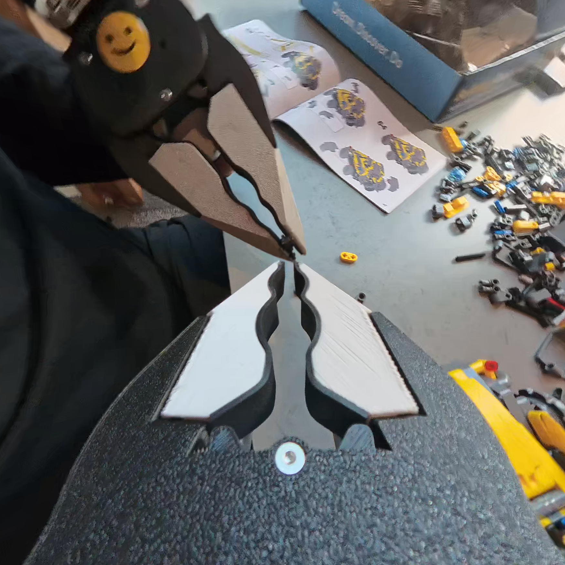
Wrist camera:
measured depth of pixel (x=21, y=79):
22cm
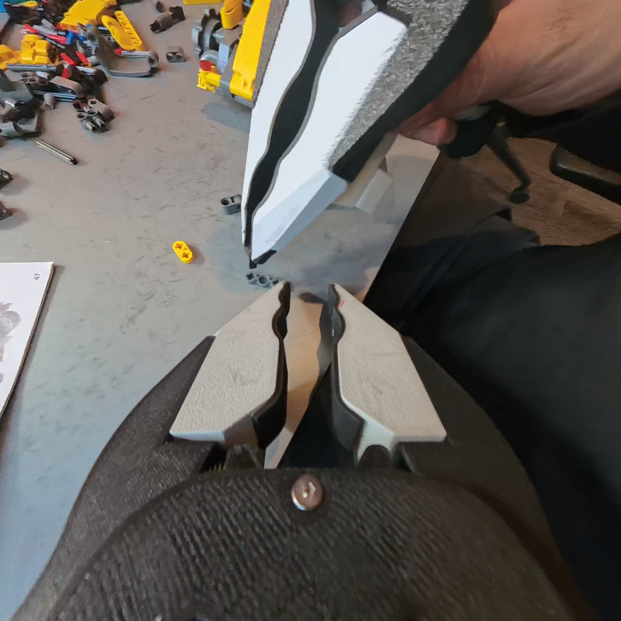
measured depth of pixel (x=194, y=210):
18cm
